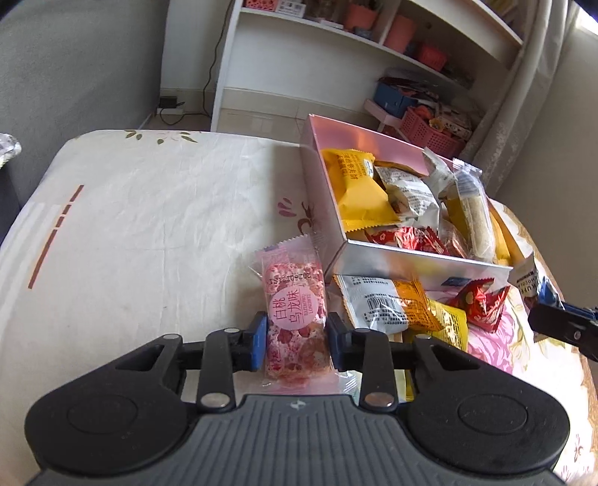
i need the depth for the surface at x=101, y=168
A rough figure will do.
Roughly 21 centimetres

Please verify whether the lens is less than 10 centimetres from the surface at x=308, y=200. Yes or no?
No

How much more remote from the camera is the surface at x=344, y=102 than the surface at x=224, y=205? A rough figure will do.
Roughly 87 centimetres

In this picture, how far from the camera is the surface at x=253, y=268? A rough figure will do.
Roughly 19 centimetres

Give me the depth of the surface at x=508, y=153. A rough figure will do.
Roughly 71 centimetres

What is the depth value of the surface at x=407, y=286? A rough figure will do.
Roughly 19 centimetres

what's the real distance the surface at x=407, y=286 to the surface at x=224, y=205
A rough figure will do.
Roughly 16 centimetres

